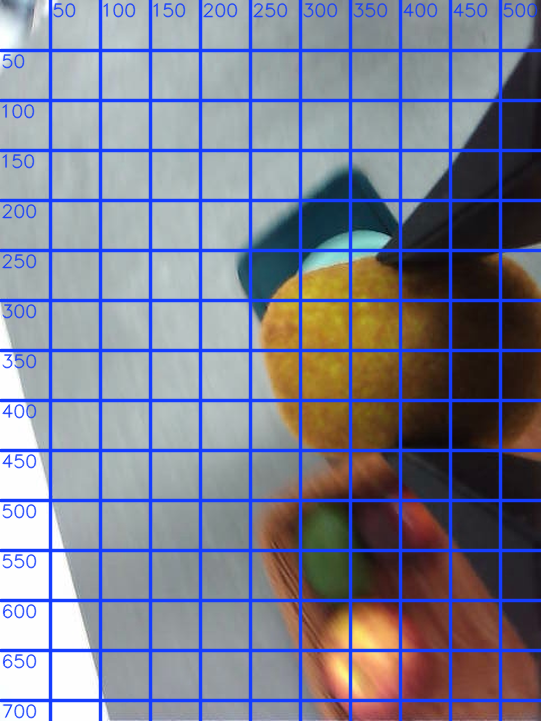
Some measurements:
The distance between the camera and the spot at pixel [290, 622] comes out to 0.402 metres.
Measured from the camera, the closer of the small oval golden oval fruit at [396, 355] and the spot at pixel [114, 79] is the small oval golden oval fruit at [396, 355].
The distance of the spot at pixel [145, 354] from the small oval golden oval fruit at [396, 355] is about 0.534 metres.
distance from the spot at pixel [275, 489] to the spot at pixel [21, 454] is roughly 0.364 metres
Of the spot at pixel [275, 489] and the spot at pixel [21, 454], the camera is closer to the spot at pixel [275, 489].
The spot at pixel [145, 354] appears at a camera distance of 0.608 metres.
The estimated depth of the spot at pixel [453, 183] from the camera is 0.086 metres.
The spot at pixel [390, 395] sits 0.104 metres from the camera.
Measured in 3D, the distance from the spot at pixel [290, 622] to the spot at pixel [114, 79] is 0.701 metres.
